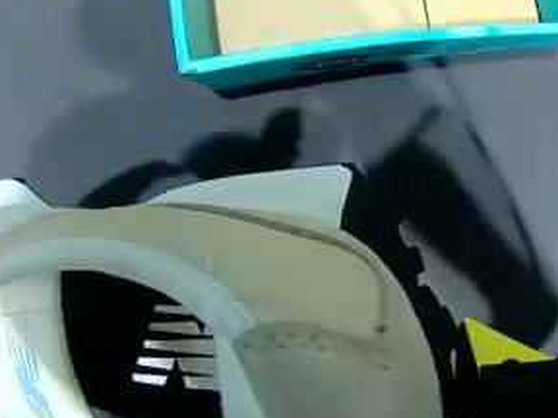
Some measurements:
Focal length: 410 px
> Report the depth value at the point at (x=539, y=233).
16.3 inches.
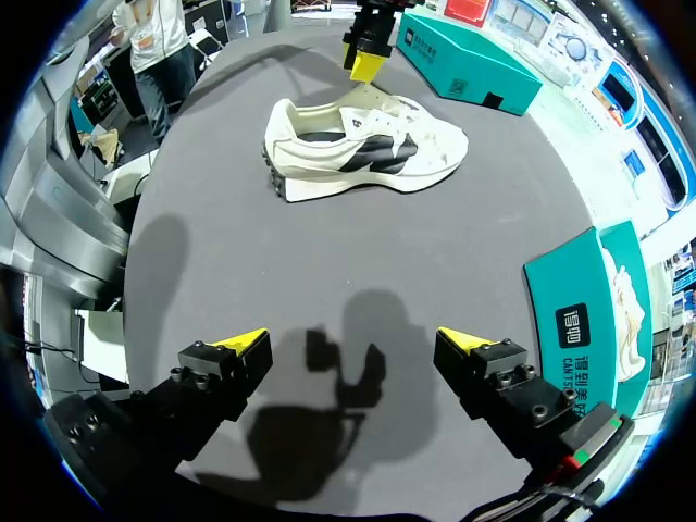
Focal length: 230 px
> Report the depth value at the shoe @ (x=364, y=147).
9.2 inches.
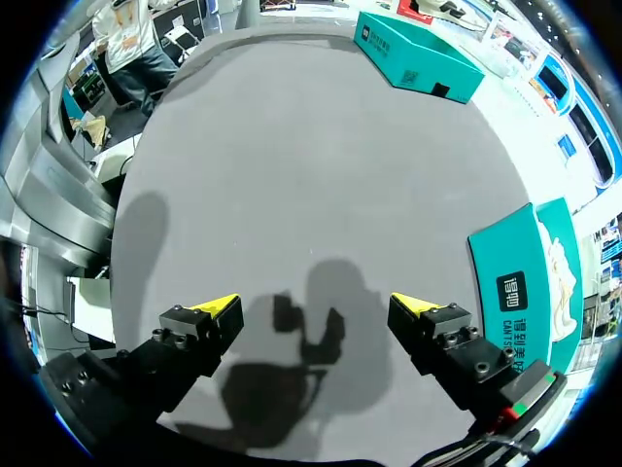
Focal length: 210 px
> Report the depth value at the broad dark table @ (x=293, y=146).
12.4 inches.
